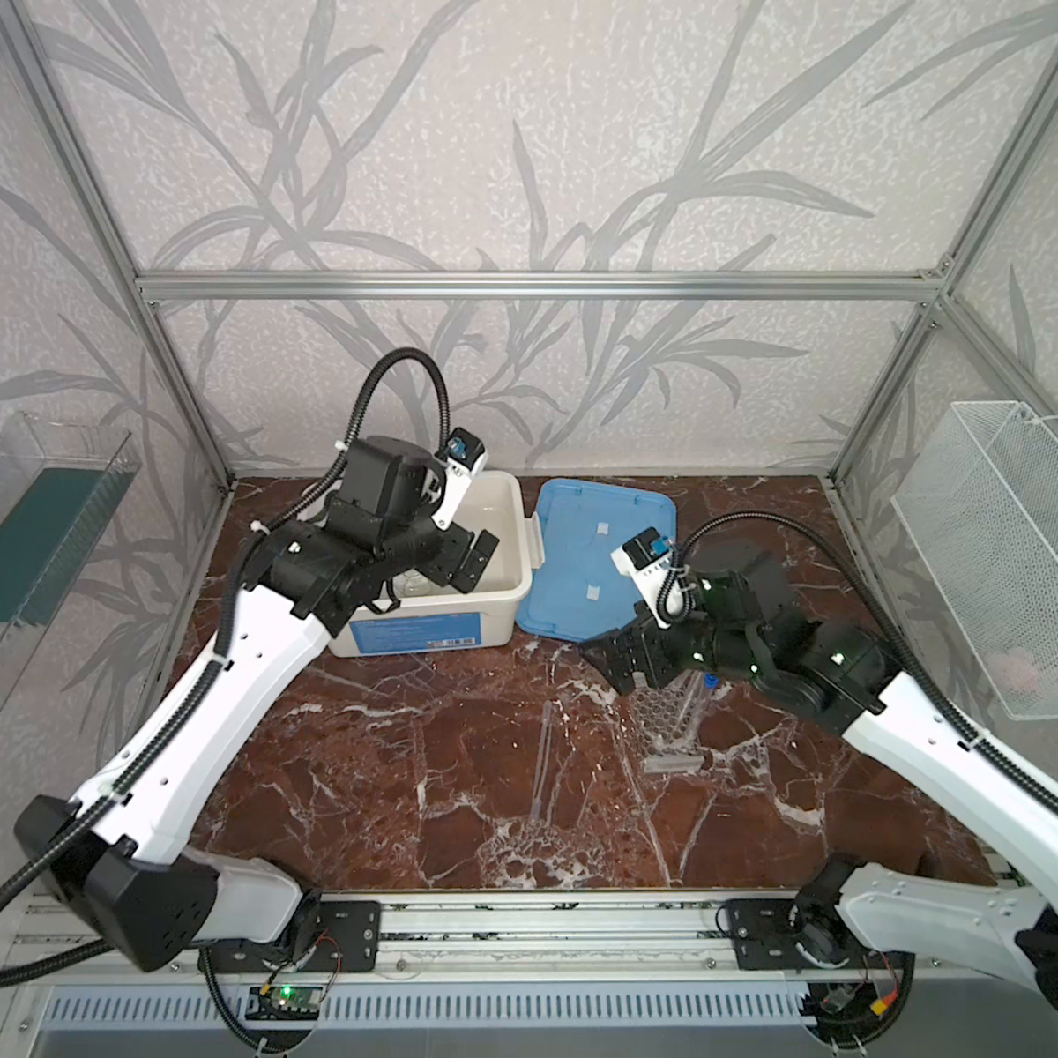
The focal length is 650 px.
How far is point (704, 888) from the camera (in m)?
0.80
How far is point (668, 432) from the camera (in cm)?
122.5
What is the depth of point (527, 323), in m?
1.04
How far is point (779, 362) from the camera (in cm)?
110.3
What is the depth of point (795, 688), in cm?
49.6
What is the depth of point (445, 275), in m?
0.97
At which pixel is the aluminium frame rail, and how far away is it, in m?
(151, 286), 0.955 m
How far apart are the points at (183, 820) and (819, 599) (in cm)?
97.2
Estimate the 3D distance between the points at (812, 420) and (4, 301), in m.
1.23
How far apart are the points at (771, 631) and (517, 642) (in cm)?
52.4
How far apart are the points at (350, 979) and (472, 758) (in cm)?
28.1
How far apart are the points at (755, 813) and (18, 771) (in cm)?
91.1
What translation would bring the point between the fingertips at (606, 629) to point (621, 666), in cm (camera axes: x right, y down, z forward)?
-0.2, 2.1, -10.2
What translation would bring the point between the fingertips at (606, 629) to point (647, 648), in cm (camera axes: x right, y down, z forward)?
2.3, 0.3, -10.6
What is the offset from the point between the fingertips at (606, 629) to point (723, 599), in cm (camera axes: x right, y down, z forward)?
6.9, -5.3, -18.3
